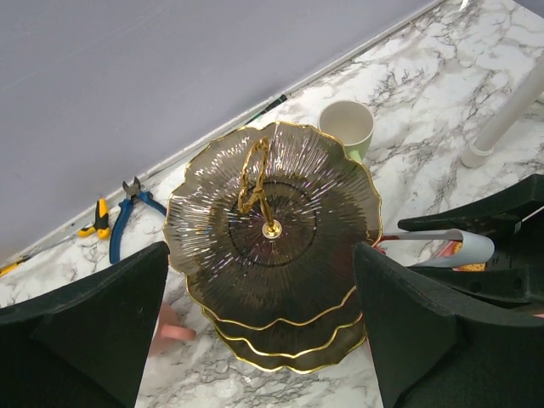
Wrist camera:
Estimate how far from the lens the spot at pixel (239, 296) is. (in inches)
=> 10.0 inches, roughly.
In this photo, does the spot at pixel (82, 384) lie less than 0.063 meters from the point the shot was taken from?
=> No.
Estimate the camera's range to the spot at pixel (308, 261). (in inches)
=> That's 10.2 inches.
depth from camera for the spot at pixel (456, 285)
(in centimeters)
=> 24.1 centimeters from the camera.
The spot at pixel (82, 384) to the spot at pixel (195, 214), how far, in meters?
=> Approximately 0.200 meters.
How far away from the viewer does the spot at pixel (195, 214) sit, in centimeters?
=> The depth is 27.8 centimeters.
